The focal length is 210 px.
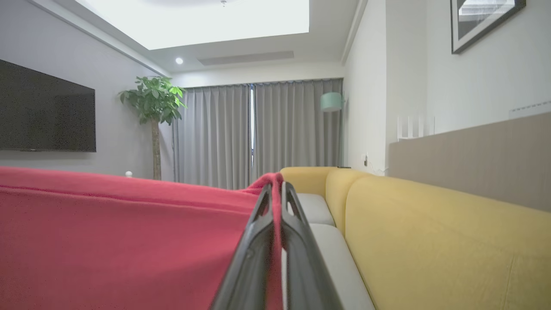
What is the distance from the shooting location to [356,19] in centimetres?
213.9

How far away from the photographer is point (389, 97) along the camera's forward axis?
144.5 centimetres

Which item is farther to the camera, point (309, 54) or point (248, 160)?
point (248, 160)

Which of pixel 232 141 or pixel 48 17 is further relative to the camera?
pixel 232 141

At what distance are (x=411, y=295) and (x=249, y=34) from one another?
10.248 ft

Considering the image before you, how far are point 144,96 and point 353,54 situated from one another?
2726 millimetres

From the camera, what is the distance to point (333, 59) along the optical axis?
3.21 metres

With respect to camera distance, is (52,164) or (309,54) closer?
(52,164)

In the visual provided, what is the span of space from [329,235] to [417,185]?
55.1cm

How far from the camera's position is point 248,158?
3.62 m

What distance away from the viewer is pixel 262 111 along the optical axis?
3.53 m

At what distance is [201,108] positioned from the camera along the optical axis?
12.157 feet

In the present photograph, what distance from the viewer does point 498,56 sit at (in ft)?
2.78

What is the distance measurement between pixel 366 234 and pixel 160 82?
331.5cm

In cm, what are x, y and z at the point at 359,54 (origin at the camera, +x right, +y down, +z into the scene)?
(89.0, -124.9, 223.9)

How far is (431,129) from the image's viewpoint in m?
1.34

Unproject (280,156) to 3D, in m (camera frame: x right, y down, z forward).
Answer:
(0.084, -0.263, 3.518)

